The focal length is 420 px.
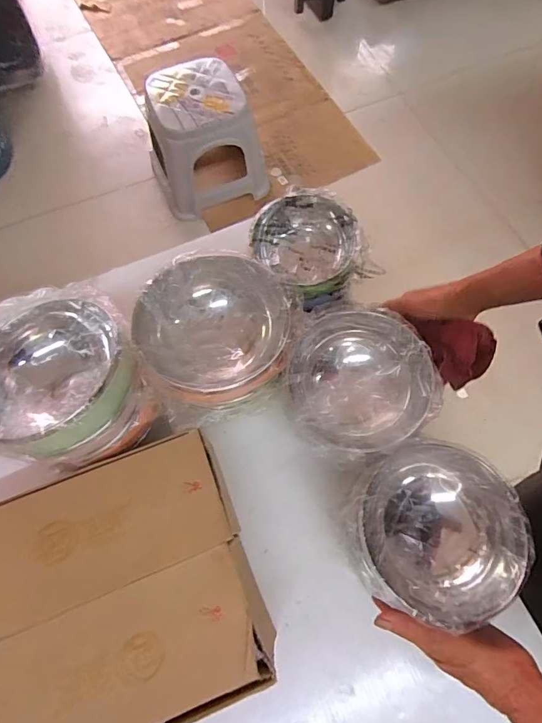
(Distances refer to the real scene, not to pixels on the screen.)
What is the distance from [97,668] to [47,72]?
6.341 feet

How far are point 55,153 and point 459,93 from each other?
150.5 cm

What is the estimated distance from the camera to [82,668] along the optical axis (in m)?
0.38

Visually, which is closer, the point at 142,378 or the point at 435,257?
the point at 142,378

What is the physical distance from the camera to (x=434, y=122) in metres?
1.43

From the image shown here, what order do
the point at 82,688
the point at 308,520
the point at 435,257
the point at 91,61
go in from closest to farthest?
the point at 82,688, the point at 308,520, the point at 435,257, the point at 91,61

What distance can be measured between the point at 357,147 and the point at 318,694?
150.1cm

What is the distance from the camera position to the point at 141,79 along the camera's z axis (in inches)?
60.94

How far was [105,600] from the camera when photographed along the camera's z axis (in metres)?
0.39

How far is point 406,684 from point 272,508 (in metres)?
0.25

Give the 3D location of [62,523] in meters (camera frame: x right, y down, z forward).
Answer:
(-0.210, 0.163, 0.419)

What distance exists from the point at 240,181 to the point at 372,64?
1123mm

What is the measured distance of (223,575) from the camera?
1.343 ft

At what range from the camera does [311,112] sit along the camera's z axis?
1512mm

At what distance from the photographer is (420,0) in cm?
175.1

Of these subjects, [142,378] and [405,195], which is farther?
[405,195]

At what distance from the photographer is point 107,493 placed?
427 millimetres

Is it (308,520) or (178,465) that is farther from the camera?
(308,520)

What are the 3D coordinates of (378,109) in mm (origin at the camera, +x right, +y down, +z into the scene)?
(389, -910, 1496)

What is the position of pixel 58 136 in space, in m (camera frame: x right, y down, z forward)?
(-0.809, -0.858, 1.584)

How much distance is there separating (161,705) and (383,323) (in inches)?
16.58

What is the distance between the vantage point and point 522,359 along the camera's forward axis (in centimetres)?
97.9

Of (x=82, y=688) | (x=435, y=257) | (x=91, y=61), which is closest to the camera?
(x=82, y=688)
